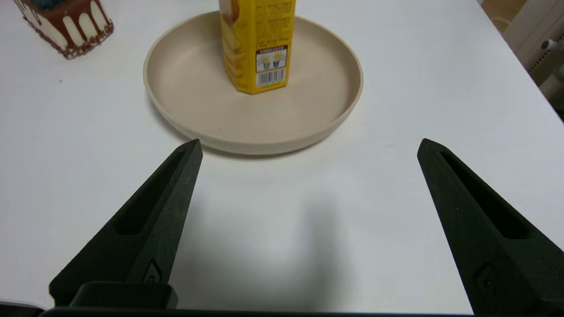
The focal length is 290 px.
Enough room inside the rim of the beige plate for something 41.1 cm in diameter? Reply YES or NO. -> NO
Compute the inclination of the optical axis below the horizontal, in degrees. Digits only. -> 52
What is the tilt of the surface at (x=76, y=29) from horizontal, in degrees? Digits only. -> 86
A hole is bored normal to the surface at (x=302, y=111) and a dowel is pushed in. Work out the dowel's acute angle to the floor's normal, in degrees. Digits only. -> 4
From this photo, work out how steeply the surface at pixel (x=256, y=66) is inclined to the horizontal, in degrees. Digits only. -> 88
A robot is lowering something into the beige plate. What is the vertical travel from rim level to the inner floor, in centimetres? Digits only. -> 3.0
